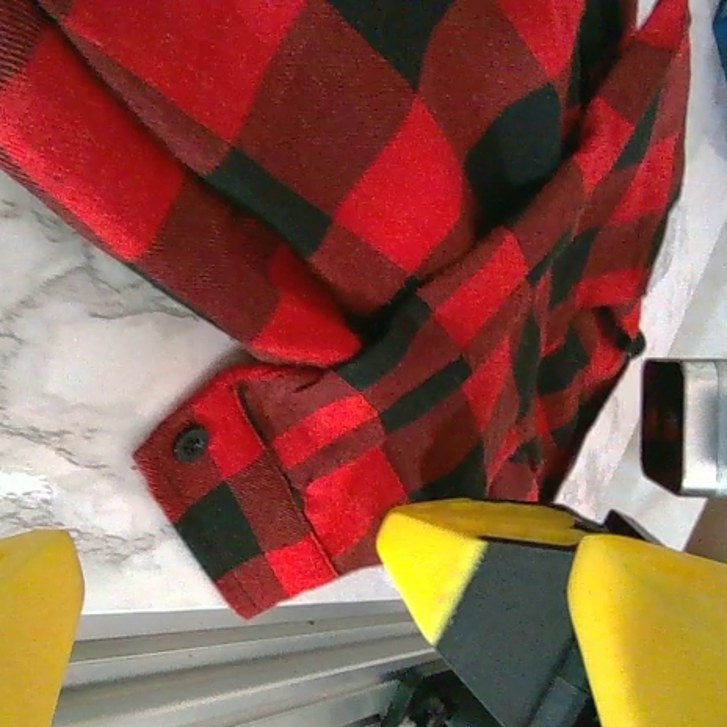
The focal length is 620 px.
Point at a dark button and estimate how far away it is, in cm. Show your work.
Position in the image: (193, 439)
Edges: (177, 458), (206, 429)
Apparent size = √((206 − 177)² + (458 − 429)²) = 41 px
Actual size ≈ 1.2 cm
Distance = focal length × actual size / apparent size = 620 × 1.2 / 41 = 18.1 cm
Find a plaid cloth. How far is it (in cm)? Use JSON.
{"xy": [409, 196], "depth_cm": 17.5}
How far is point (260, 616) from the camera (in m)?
0.250
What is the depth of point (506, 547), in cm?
17.0
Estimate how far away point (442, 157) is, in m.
0.177
